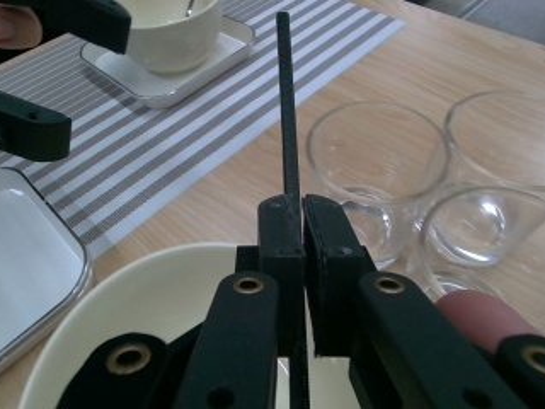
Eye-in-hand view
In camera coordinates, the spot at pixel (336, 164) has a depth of twenty-four centimetres.
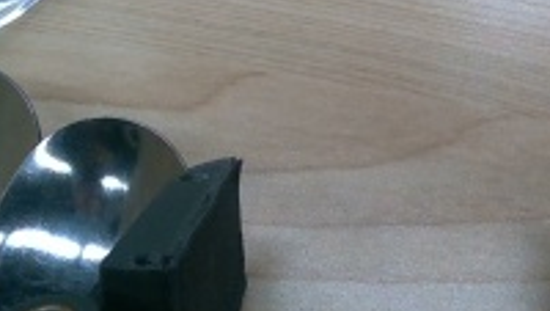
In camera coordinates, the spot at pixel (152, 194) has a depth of ten centimetres.
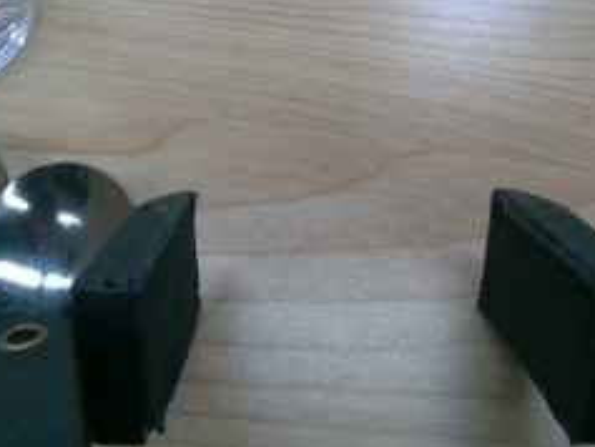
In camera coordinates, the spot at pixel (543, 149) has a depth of twelve centimetres.
